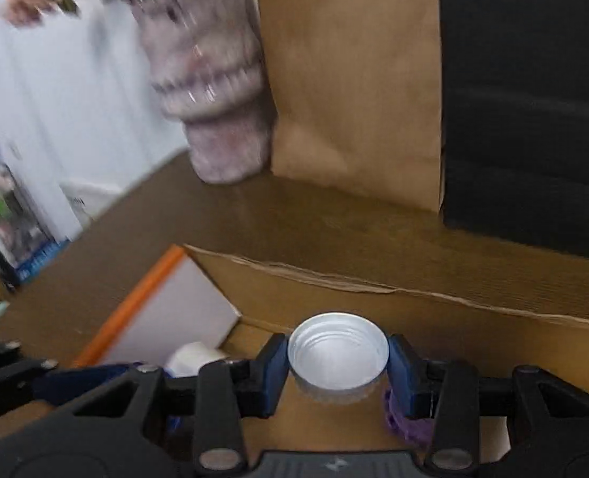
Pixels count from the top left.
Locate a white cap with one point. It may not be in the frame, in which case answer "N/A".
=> column 338, row 359
